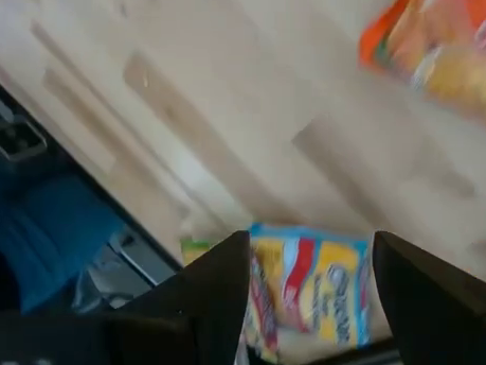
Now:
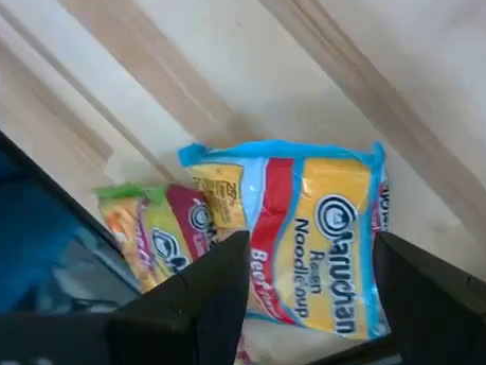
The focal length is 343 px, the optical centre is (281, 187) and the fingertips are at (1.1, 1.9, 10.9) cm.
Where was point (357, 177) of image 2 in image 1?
[351, 254]
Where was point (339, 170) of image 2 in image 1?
[340, 250]
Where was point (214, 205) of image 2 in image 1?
[265, 261]
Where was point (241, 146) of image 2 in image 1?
[283, 228]
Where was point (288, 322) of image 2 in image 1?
[307, 333]
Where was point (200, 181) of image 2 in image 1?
[257, 247]
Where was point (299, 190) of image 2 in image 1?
[317, 258]
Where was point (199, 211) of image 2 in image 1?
[255, 264]
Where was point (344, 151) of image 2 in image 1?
[345, 239]
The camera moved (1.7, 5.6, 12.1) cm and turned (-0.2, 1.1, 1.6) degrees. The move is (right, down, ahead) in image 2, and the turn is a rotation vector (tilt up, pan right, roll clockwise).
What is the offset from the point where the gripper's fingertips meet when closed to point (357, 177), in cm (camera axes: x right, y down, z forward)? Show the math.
Match in image 1: (351, 254)
Lens distortion: small
Corrected for the turn = (351, 254) rotated by (0.2, -1.1, -1.6) degrees = (346, 251)
Disparity in y = 251 − 177 = 74 px
Pixels from centre = 251 − 187 = 64 px
Depth = (focal length × move down − pixels from centre × move ahead) ÷ disparity = (343 × 5.6 − 64 × 12.1) ÷ 74 = (1920.8 − 774.4) ÷ 74 = 1146.4 ÷ 74 = 15.5 cm
Right of the camera = (x − centre x) × depth ÷ focal length = (357 − 281) × 15.5 ÷ 343 = 3.4 cm
Down from the camera = (y − centre y) × depth ÷ focal length = (177 − 187) × 15.5 ÷ 343 = -0.5 cm
From the fingertips = (right, down, depth) − fingertips = (3.4, -0.5, 15.5) − (1.1, 1.9, 10.9) = (2.3, -2.4, 4.6) cm
Would closing now pinch that exact spot? no
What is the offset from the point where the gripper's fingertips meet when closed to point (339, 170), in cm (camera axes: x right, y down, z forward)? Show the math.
Match in image 1: (340, 250)
Lens distortion: small
Corrected for the turn = (340, 250) rotated by (0.2, -1.1, -1.6) degrees = (335, 247)
Disparity in y = 247 − 170 = 77 px
Pixels from centre = 247 − 187 = 60 px
Depth = (focal length × move down − pixels from centre × move ahead) ÷ disparity = (343 × 5.6 − 60 × 12.1) ÷ 77 = (1920.8 − 726) ÷ 77 = 1194.8 ÷ 77 = 15.5 cm
Right of the camera = (x − centre x) × depth ÷ focal length = (339 − 281) × 15.5 ÷ 343 = 2.6 cm
Down from the camera = (y − centre y) × depth ÷ focal length = (170 − 187) × 15.5 ÷ 343 = -0.8 cm
From the fingertips = (right, down, depth) − fingertips = (2.6, -0.8, 15.5) − (1.1, 1.9, 10.9) = (1.5, -2.7, 4.6) cm
Would closing now pinch that exact spot? no
